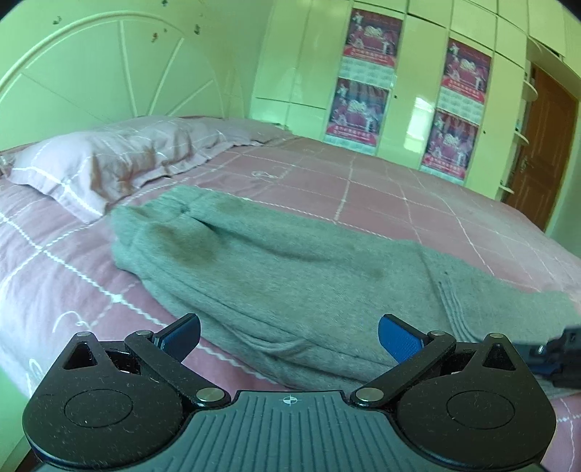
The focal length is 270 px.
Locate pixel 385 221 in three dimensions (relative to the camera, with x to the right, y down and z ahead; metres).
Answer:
(0.173, -0.060, 0.475)

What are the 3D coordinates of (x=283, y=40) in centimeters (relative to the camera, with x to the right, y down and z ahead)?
(-4.6, -155.7, 154.3)

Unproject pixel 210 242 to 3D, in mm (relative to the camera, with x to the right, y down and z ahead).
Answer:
(-71, -11, 240)

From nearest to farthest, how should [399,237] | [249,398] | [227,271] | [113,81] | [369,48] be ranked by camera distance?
[249,398] → [227,271] → [399,237] → [113,81] → [369,48]

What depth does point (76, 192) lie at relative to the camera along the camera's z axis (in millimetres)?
308

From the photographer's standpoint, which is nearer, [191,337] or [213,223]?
[191,337]

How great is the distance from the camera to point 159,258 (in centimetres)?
18.0

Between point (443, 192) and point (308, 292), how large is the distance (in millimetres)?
913

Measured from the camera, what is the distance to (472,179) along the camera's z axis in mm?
1716

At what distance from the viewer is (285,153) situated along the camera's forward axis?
0.820 meters

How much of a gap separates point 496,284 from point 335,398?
1.302ft

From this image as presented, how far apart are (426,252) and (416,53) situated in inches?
74.82

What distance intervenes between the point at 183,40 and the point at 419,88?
1.558m

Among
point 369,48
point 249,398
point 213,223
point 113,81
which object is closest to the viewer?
point 249,398

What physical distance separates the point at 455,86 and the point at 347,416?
2.206 meters

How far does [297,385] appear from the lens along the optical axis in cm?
15.7

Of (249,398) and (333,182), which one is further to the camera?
(333,182)

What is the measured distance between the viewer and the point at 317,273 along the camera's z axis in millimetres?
260

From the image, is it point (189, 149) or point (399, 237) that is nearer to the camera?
point (399, 237)

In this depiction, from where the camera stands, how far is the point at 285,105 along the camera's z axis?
1802mm

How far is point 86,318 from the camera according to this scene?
16.5cm

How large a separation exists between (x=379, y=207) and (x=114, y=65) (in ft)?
2.947

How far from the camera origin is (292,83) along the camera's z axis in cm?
170.8
